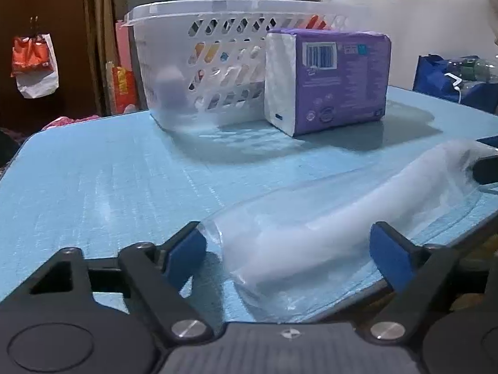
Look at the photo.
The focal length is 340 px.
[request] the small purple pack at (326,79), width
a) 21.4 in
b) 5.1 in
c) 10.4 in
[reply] b
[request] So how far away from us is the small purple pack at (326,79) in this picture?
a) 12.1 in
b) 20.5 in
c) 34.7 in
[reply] a
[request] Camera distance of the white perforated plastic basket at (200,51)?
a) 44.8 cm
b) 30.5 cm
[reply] b
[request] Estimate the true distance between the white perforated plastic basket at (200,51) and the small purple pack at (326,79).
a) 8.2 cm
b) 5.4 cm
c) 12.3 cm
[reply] c
